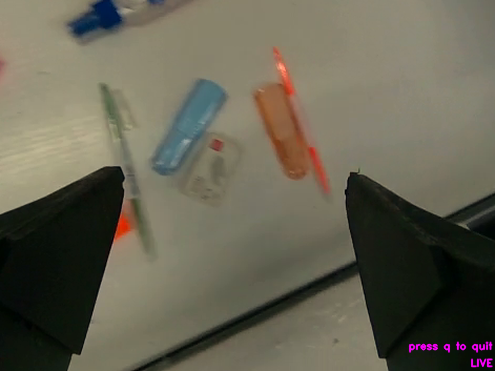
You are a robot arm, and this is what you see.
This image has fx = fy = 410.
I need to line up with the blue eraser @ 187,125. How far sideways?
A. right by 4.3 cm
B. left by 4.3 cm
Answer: B
